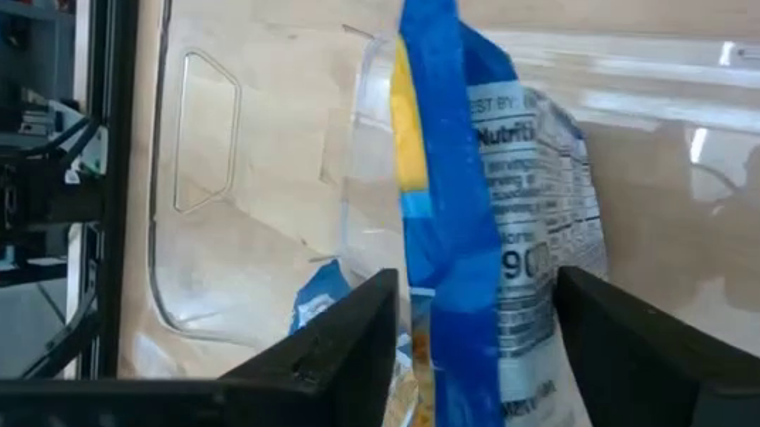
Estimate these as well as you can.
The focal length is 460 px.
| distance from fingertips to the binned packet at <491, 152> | 3.4 cm. |
